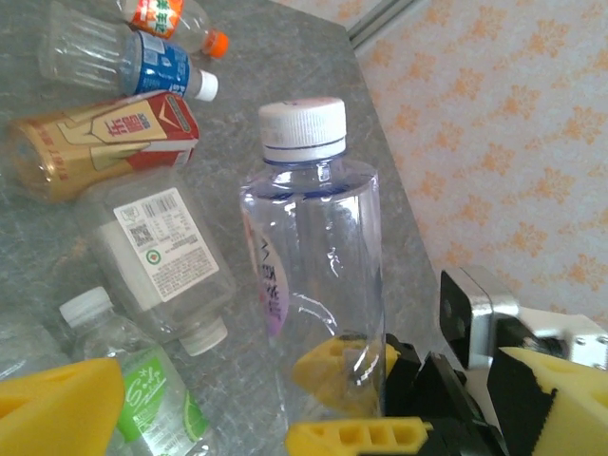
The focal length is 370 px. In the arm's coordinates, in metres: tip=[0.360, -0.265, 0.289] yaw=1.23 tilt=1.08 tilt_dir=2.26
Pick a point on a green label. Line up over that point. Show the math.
Green label: pixel (144, 384)
Where the gripper would land: (58, 381)
Gap right in the image ≈ 0.043 m
Gap up in the image ≈ -0.002 m
Image right, in the arm's axes = (cos(yaw), sin(yaw)) = (cos(1.23), sin(1.23)) = (0.334, 0.942)
Image up, in the arm's axes = (-sin(yaw), cos(yaw)) = (-0.942, 0.334)
Move = gap right × image right + gap up × image up = 0.043 × (0.334, 0.942) + (-0.002) × (-0.942, 0.334) = (0.016, 0.040) m
Target = tip + move = (0.360, -0.265) + (0.016, 0.040) = (0.376, -0.225) m
Distance to move = √(0.016² + 0.040²) = 0.043 m
Lined up before moving (within 0.02 m)? 0.043 ≥ 0.02, so no
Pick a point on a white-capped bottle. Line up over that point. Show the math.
White-capped bottle: pixel (85, 51)
Where the gripper would land: (58, 381)
Gap right in the image ≈ -0.047 m, ignoring height (the point only appears right of the landing spot because of the viewpoint)
Gap up in the image ≈ 0.257 m
Image right, in the arm's axes = (cos(yaw), sin(yaw)) = (cos(1.23), sin(1.23)) = (0.334, 0.942)
Image up, in the arm's axes = (-sin(yaw), cos(yaw)) = (-0.942, 0.334)
Move = gap right × image right + gap up × image up = -0.047 × (0.334, 0.942) + 0.257 × (-0.942, 0.334) = (-0.258, 0.042) m
Target = tip + move = (0.360, -0.265) + (-0.258, 0.042) = (0.102, -0.223) m
Distance to move = √((-0.258)² + 0.042²) = 0.261 m
Lined up before moving (within 0.02 m)? 0.261 ≥ 0.02, so no
